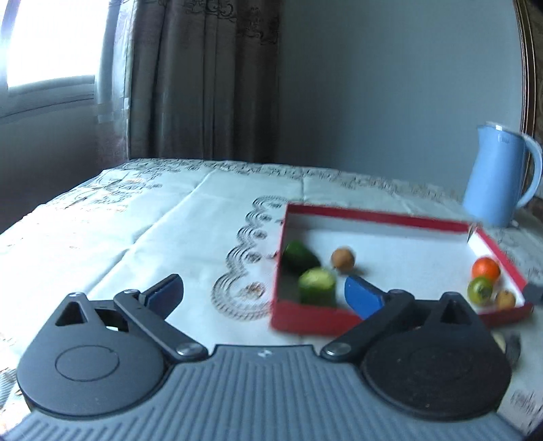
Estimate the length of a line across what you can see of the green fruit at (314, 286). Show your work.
Real span: about 3.0 cm
Endpoints: (298, 287), (335, 286)
Span in the image = sqrt((335 - 298)^2 + (287 - 286)^2) = 37 px
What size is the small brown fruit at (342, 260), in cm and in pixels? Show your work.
Real span: about 2.6 cm
Endpoints: (342, 247), (342, 272)
Span in the image = 272 - 247 = 25 px
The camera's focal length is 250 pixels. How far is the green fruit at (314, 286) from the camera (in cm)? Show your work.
Distance from the camera = focal length * real span / span in the image = 250 * 3.0 / 37 = 20.3 cm
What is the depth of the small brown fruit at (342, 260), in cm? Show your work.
Distance from the camera = focal length * real span / span in the image = 250 * 2.6 / 25 = 26.0 cm
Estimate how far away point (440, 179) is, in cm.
98.6
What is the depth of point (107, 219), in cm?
32.8
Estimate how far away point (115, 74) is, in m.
0.577
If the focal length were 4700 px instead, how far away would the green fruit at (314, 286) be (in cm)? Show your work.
Distance from the camera = focal length * real span / span in the image = 4700 * 3.0 / 37 = 381.1 cm
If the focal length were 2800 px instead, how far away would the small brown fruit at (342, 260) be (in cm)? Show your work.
Distance from the camera = focal length * real span / span in the image = 2800 * 2.6 / 25 = 291.2 cm
